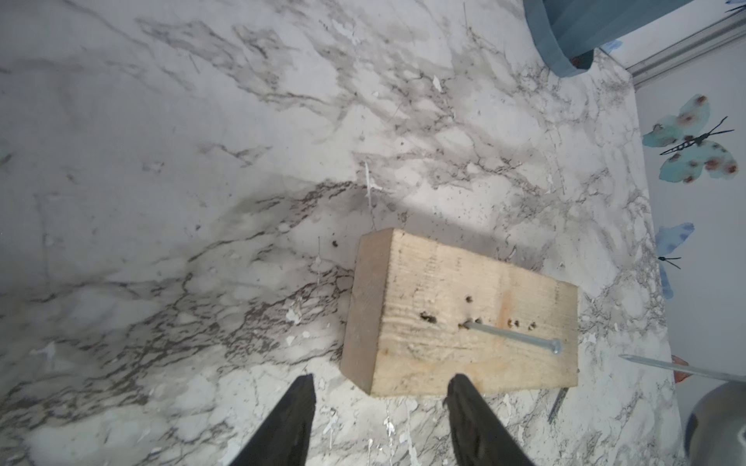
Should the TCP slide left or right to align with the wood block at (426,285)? right
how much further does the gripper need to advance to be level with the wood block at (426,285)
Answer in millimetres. 57 millimetres
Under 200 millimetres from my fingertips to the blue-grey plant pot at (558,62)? no
